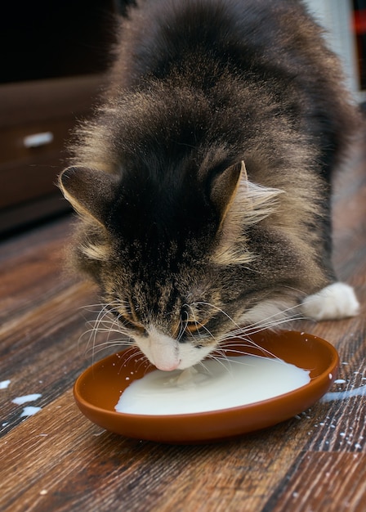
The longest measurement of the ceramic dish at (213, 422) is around 0.170 meters.
